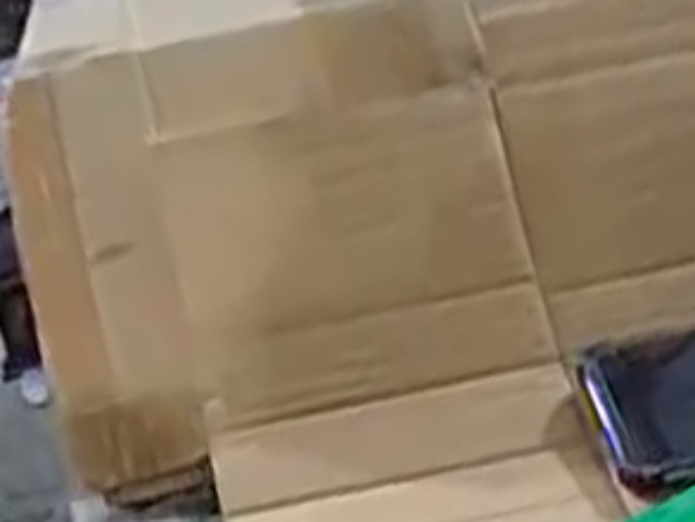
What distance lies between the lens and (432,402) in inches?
26.41

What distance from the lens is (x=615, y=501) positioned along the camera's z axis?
0.60 meters

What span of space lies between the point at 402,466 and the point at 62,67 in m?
0.27

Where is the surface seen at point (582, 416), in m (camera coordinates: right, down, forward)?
(0.097, 0.064, 0.652)

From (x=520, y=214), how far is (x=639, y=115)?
7.1 cm

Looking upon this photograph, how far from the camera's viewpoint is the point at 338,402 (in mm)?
680

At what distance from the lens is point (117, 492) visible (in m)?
0.67

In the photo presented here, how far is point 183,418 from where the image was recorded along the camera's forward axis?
688mm

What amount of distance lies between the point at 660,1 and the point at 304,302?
21.8 cm

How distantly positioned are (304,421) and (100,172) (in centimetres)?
17.4

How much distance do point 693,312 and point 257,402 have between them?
19.1 cm

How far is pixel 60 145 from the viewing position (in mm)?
773

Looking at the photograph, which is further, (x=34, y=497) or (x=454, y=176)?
(x=34, y=497)

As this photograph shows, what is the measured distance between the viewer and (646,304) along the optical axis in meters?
0.69

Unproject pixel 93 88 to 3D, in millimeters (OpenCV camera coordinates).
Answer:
(-117, -80, 765)

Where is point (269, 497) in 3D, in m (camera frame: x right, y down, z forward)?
(-0.031, 0.095, 0.648)

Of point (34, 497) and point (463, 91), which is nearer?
point (463, 91)

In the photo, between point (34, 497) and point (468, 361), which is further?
point (34, 497)

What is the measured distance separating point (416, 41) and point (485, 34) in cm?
3.1

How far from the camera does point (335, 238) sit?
708 millimetres

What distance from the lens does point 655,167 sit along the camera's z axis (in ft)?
2.31
